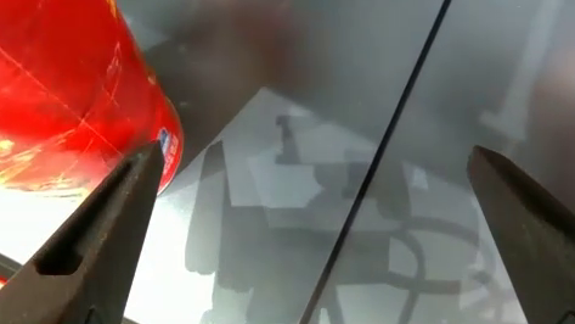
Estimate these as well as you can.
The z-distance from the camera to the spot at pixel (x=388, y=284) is 19.7 centimeters.
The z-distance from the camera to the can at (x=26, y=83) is 7.8 centimeters.
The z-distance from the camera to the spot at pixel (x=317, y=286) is 19.2 centimeters.
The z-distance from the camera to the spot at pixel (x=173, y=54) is 21.6 centimeters.
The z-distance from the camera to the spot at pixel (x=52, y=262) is 7.8 centimeters.
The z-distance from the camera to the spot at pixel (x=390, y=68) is 23.1 centimeters.
